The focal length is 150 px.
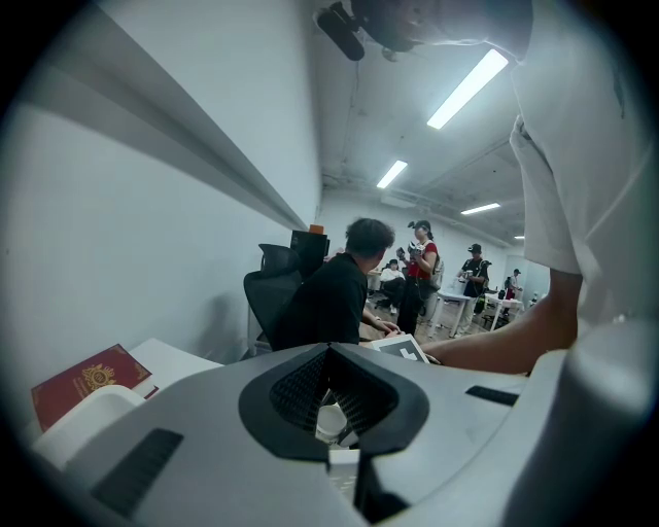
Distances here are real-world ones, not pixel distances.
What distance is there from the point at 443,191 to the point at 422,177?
958 mm

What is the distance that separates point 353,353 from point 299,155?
1.852m

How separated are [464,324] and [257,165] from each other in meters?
3.531

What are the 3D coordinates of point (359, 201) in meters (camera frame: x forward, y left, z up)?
(4.566, -0.925, 2.011)

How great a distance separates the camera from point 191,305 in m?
0.577

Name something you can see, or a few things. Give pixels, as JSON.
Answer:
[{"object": "white cup", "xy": [330, 419]}]

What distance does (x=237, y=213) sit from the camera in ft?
2.828

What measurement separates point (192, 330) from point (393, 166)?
11.465 ft

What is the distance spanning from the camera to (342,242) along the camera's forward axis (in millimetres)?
4590

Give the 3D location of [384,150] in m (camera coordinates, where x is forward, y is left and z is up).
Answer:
(2.672, -1.119, 2.369)

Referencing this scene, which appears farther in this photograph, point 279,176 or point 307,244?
point 307,244

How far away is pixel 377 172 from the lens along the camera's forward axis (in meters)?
3.486

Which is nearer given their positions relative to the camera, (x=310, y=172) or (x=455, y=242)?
(x=310, y=172)

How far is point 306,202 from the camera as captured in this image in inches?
89.63

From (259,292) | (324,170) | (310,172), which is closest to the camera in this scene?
(259,292)

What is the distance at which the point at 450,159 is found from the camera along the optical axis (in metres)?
2.312

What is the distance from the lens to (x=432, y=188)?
3.590 metres

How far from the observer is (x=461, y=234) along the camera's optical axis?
454.7 cm
